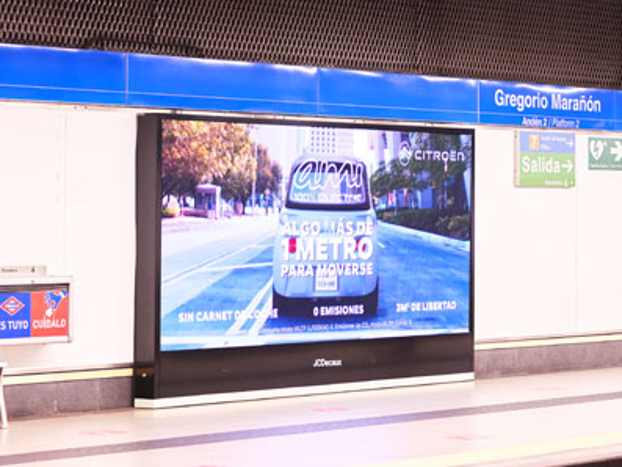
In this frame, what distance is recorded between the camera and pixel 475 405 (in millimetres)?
9268

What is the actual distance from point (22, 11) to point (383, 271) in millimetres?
3295

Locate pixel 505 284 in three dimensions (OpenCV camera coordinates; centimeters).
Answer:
(163, 43, 1103)

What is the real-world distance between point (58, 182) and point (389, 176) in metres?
2.59

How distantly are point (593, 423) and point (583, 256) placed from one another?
348 cm

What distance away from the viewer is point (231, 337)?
369 inches

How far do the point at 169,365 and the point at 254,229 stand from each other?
45.9 inches

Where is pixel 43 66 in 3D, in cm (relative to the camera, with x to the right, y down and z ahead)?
(-173, -108, 875)

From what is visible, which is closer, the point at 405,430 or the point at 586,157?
the point at 405,430

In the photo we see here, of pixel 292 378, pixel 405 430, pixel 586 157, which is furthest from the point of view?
pixel 586 157

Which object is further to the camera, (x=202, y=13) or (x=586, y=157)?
(x=586, y=157)

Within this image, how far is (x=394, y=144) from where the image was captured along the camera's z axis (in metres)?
10.1

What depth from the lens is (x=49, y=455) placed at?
23.8ft

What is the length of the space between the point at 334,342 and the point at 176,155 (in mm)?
1898

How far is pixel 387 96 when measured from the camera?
10421 mm

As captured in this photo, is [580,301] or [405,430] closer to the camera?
[405,430]

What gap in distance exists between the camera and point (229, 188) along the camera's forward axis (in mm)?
9404

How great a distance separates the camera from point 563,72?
1135 cm

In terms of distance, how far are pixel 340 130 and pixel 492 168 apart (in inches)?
65.1

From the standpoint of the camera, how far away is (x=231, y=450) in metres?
7.34

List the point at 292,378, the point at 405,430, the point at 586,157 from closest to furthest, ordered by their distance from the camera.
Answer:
the point at 405,430 < the point at 292,378 < the point at 586,157

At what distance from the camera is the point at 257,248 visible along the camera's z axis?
954 centimetres

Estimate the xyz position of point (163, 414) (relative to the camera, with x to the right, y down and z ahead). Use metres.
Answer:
(-0.98, 1.21, 8.91)
